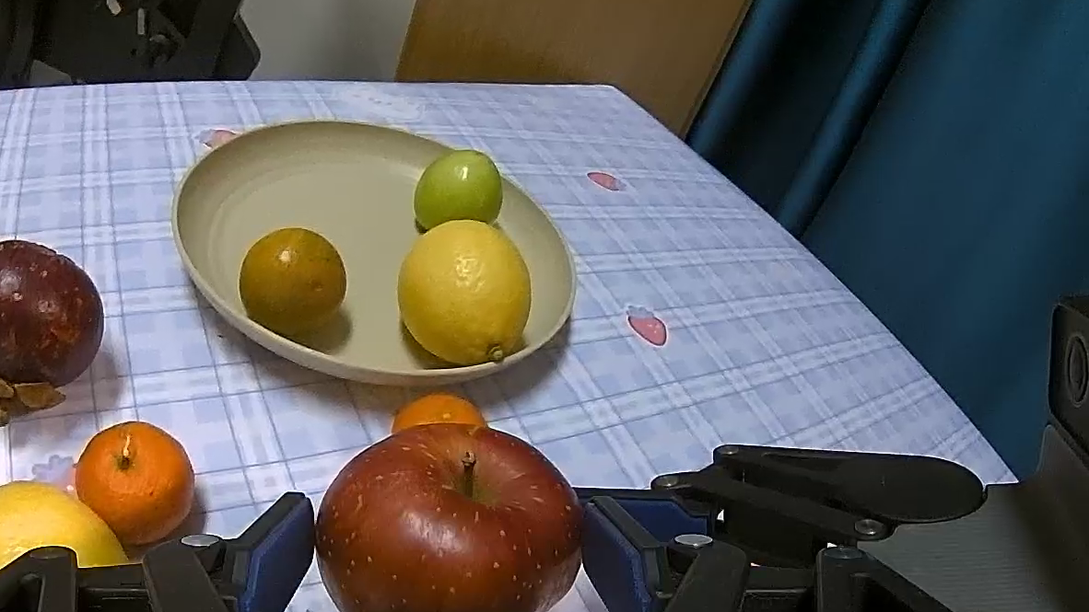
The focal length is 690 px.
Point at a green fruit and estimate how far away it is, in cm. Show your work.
Location: (459, 182)
Opposite edges: (416, 193), (501, 183)
Span in the image = sqrt((501 - 416)**2 + (193 - 183)**2) = 86 px
Real span ~ 4.3 cm
Distance = focal length * real span / span in the image = 690 * 4.3 / 86 = 34.5 cm
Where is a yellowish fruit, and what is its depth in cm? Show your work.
Location: (464, 278)
Opposite edges: (464, 220), (464, 364)
Span in the image = 364 - 220 = 144 px
Real span ~ 5.9 cm
Distance = focal length * real span / span in the image = 690 * 5.9 / 144 = 28.3 cm
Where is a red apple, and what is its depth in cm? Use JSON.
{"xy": [444, 527], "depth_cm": 13.5}
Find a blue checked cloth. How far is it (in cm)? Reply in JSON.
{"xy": [710, 332], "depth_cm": 38.2}
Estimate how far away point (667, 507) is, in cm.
17.5
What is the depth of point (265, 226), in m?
0.326
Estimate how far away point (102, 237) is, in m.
0.302
